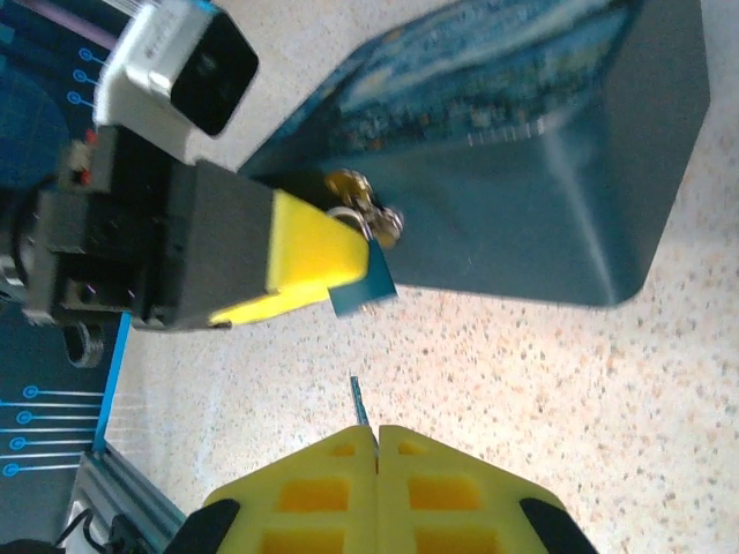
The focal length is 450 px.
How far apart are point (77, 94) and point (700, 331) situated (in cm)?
84.2

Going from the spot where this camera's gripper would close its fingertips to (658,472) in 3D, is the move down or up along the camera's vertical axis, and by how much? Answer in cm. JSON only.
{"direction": "down", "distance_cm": 4.1}

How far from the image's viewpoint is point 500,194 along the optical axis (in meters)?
0.13

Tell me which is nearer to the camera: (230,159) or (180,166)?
(180,166)

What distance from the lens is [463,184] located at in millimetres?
138

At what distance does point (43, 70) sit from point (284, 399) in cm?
65.9

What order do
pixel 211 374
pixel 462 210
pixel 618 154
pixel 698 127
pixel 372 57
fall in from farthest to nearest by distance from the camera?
pixel 211 374
pixel 372 57
pixel 698 127
pixel 462 210
pixel 618 154

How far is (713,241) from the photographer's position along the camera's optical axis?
18.1 cm

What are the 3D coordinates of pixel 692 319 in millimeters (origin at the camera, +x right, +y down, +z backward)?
(129, 15, -180)

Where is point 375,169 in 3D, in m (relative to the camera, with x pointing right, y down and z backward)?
(0.002, -0.038, -0.154)

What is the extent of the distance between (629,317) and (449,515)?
0.17 meters

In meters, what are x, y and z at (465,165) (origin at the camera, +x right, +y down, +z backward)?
(0.028, -0.034, -0.132)

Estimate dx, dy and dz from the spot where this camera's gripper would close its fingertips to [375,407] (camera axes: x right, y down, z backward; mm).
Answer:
(2, 46, -197)

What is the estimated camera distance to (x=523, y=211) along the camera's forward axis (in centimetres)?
13.3

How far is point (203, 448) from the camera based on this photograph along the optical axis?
43.5 cm

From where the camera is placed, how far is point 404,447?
8.2cm

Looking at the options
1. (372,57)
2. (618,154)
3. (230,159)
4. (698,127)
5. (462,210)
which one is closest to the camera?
(618,154)

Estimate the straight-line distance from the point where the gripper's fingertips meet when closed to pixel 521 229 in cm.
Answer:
8.2

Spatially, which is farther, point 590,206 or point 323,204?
point 323,204

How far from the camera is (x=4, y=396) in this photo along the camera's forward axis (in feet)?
2.08

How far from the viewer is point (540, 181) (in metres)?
0.12

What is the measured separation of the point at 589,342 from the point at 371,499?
0.572 feet

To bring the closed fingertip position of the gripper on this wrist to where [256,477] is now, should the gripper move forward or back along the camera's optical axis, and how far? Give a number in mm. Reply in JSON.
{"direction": "back", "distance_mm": 22}

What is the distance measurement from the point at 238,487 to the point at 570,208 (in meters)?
0.11

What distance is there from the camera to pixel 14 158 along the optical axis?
0.64 metres

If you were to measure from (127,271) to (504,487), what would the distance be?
0.491ft

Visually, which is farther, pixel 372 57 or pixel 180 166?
pixel 372 57
